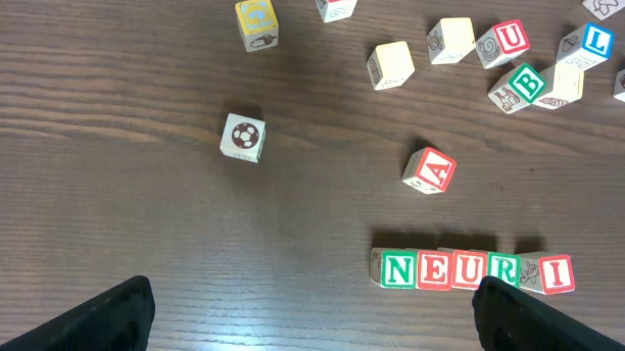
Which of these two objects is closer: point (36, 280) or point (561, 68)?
point (36, 280)

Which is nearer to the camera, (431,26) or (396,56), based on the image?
(396,56)

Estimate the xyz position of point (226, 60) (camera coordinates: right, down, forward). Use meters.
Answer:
(-0.079, -0.105, 0.302)

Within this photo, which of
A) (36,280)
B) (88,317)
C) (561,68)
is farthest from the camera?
(561,68)

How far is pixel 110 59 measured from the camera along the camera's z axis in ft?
0.951

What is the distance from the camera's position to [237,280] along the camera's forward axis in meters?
0.277

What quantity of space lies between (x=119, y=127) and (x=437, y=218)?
29.3 centimetres

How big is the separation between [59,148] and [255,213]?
173mm

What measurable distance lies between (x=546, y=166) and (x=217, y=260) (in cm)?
32.7

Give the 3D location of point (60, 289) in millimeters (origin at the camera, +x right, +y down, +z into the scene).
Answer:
(-201, 91, 260)

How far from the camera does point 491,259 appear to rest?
0.276 m

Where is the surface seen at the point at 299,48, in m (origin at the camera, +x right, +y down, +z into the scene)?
(-0.012, -0.120, 0.313)

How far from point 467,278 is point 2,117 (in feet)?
1.336

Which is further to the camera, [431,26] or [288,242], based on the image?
[431,26]

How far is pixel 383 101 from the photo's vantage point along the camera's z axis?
0.316 metres

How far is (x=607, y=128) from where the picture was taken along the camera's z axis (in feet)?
1.124

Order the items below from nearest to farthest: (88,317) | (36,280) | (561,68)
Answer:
1. (88,317)
2. (36,280)
3. (561,68)

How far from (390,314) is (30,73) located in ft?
1.226

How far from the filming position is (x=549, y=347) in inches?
2.45

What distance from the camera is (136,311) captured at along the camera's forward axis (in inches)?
3.53

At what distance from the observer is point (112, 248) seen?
0.269 metres

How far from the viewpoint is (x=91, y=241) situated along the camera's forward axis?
0.267 metres

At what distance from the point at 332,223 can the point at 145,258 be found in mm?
159
